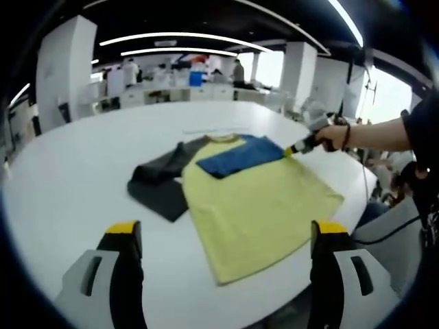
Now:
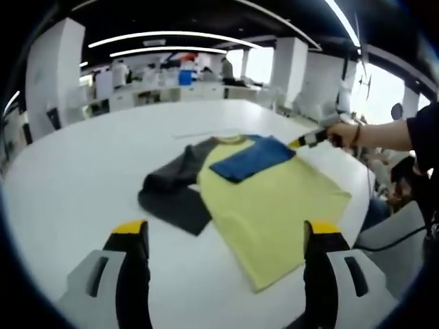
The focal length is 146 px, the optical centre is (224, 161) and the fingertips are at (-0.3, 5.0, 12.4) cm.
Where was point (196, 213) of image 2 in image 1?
[175, 203]
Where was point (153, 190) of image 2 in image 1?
[140, 180]
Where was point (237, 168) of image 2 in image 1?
[223, 164]
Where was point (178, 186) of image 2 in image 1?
[163, 178]
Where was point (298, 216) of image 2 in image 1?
[281, 215]
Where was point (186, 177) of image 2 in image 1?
[172, 171]
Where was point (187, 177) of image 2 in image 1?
[173, 171]
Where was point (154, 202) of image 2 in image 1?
[140, 190]
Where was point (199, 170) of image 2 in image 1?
[186, 164]
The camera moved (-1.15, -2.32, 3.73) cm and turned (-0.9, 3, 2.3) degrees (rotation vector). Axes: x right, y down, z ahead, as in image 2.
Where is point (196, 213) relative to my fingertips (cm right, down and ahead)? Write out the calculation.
Same point in image 1: (175, 203)
Lens distortion: too large to triangulate
Estimated depth ≈ 24.8 cm
Right of the camera ≈ -5.1 cm
Down from the camera ≈ 9.4 cm
From the fingertips = (right, down, depth) - fingertips = (-5.1, 9.4, 24.8) - (-0.3, 5.0, 12.4) = (-4.8, 4.4, 12.4) cm
Between the fingers? no
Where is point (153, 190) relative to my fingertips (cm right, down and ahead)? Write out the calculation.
Same point in image 1: (140, 180)
Lens distortion: too large to triangulate
Estimated depth ≈ 26.7 cm
Right of the camera ≈ -14.5 cm
Down from the camera ≈ 5.8 cm
From the fingertips = (right, down, depth) - fingertips = (-14.5, 5.8, 26.7) - (-0.3, 5.0, 12.4) = (-14.2, 0.8, 14.3) cm
Between the fingers? no
